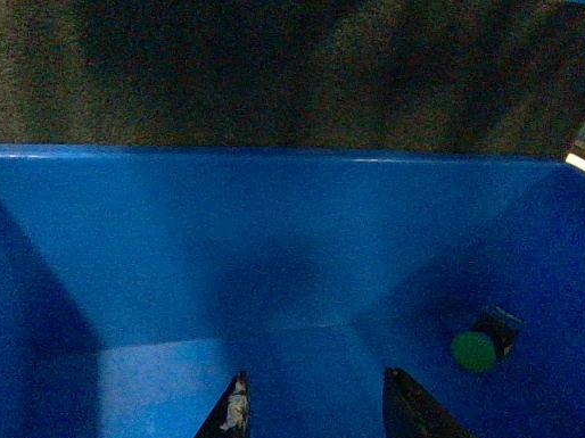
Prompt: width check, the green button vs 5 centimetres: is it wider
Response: No.

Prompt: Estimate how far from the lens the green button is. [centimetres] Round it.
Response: 40 centimetres.

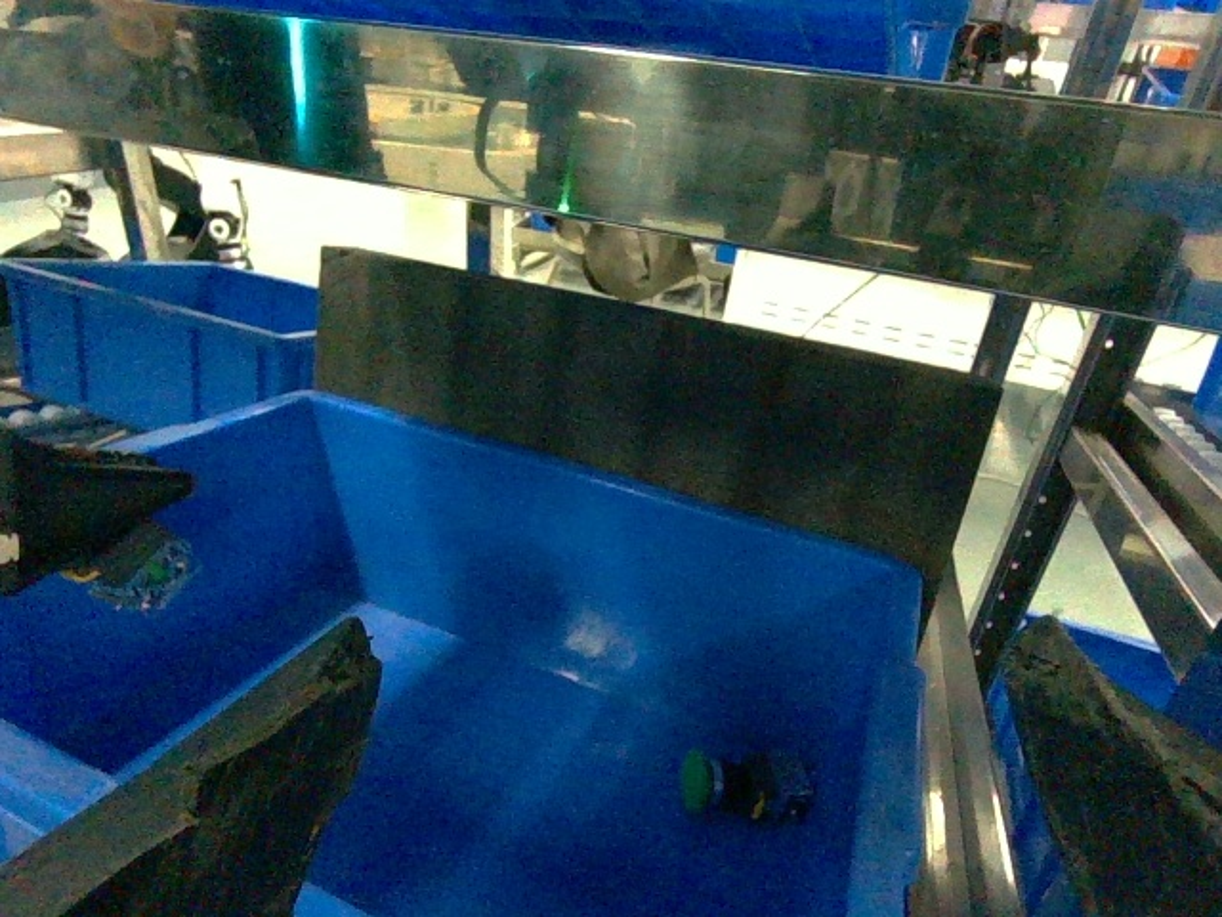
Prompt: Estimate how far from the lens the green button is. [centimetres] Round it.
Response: 47 centimetres.

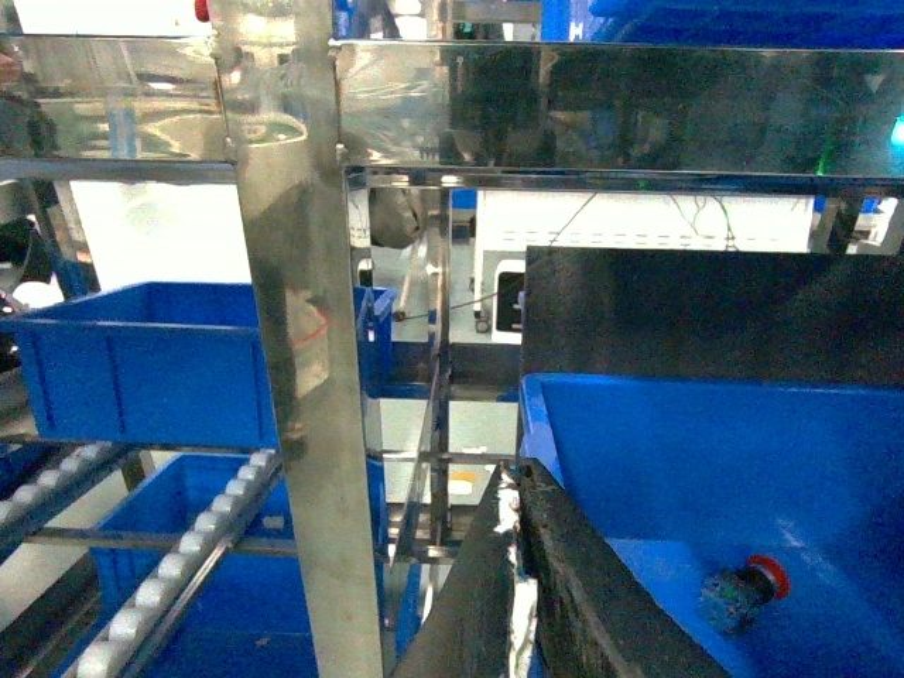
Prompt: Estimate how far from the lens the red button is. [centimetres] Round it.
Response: 46 centimetres.

